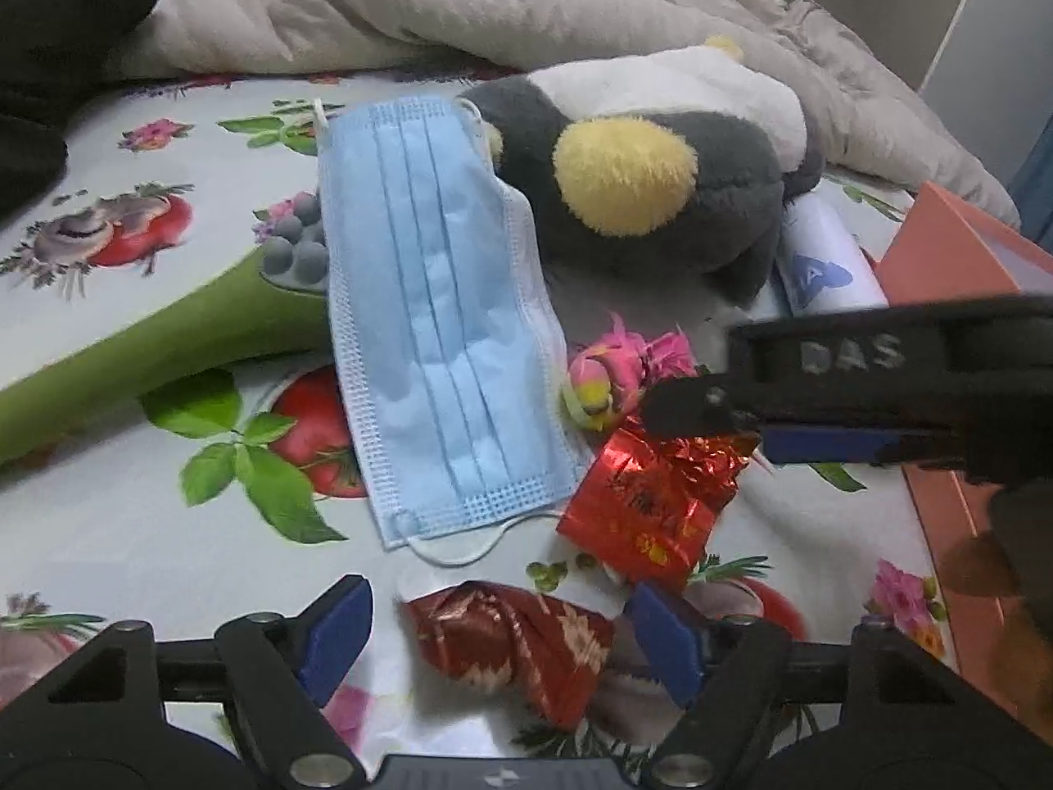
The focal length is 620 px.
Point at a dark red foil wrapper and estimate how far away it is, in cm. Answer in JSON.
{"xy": [515, 645], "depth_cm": 16.9}
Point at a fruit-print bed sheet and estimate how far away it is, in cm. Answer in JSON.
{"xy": [97, 522], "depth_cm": 19.2}
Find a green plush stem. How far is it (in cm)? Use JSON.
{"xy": [56, 399], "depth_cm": 19.5}
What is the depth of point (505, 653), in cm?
17.0
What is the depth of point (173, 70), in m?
0.42
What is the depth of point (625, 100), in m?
0.26
